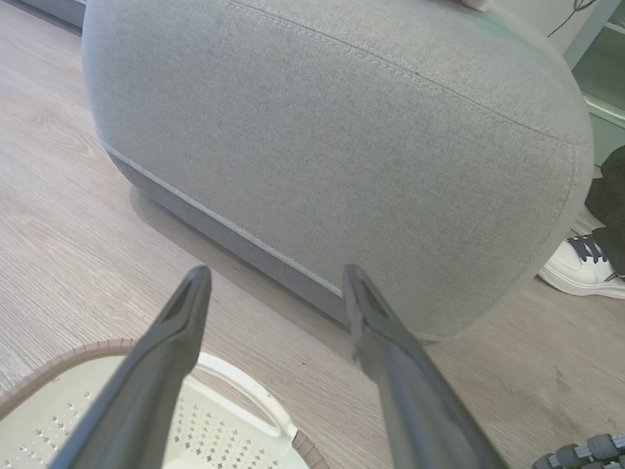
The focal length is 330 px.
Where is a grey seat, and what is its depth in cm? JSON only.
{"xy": [329, 137], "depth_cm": 27.7}
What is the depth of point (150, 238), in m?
0.517
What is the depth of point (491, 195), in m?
0.244
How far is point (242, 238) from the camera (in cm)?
40.9
